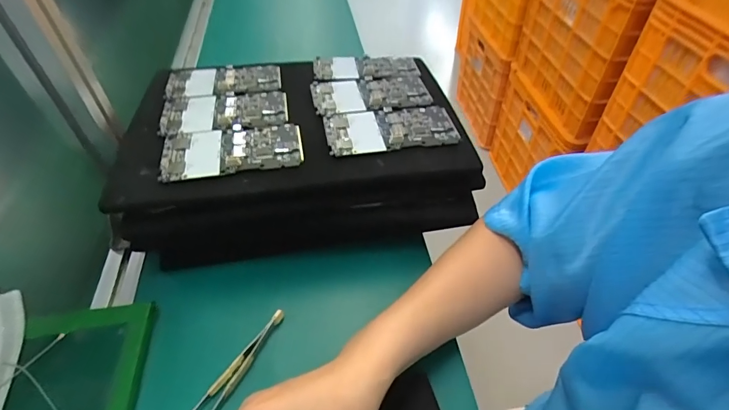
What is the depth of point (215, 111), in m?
0.42
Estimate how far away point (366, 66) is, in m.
0.50
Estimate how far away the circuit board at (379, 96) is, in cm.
45.6
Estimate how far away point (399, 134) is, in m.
0.41
